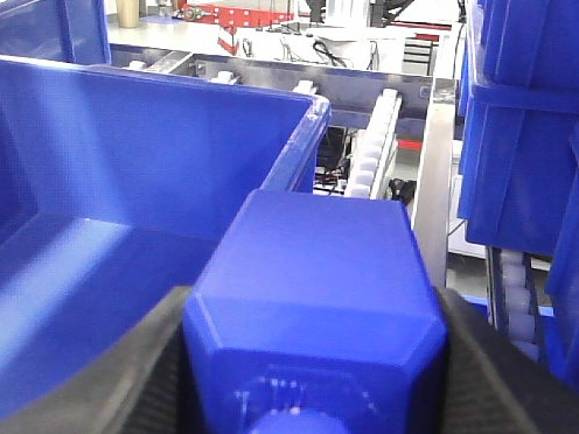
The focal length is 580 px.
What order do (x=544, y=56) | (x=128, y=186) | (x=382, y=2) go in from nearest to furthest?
1. (x=544, y=56)
2. (x=128, y=186)
3. (x=382, y=2)

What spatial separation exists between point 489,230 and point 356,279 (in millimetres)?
511

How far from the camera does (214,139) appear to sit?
21.24 inches

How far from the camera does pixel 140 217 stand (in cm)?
60.9

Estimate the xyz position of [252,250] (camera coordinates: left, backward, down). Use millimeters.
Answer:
(7, -116, 7)

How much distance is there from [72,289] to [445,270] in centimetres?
34.2

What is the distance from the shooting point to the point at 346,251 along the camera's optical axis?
115mm

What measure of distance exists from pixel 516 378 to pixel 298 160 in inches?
13.46

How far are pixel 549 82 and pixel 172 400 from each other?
480 millimetres

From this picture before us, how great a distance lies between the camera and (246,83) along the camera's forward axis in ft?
3.49

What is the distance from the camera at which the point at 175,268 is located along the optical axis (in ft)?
1.85

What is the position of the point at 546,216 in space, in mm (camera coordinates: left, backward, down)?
(-247, -546, 0)

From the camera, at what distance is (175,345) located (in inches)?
3.82

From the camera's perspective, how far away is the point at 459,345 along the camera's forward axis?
0.302 ft

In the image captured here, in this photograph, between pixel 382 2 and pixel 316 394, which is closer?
pixel 316 394

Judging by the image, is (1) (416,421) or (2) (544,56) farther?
(2) (544,56)

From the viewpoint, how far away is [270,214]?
0.448 ft

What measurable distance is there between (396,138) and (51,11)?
0.57 metres

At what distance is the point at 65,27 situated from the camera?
0.88m

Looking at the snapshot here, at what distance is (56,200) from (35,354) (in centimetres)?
20.5

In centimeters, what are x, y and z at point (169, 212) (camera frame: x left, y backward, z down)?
(12.2, -59.7, -0.4)

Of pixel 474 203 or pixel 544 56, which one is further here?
pixel 474 203

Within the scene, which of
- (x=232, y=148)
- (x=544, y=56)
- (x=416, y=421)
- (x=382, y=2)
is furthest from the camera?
(x=382, y=2)
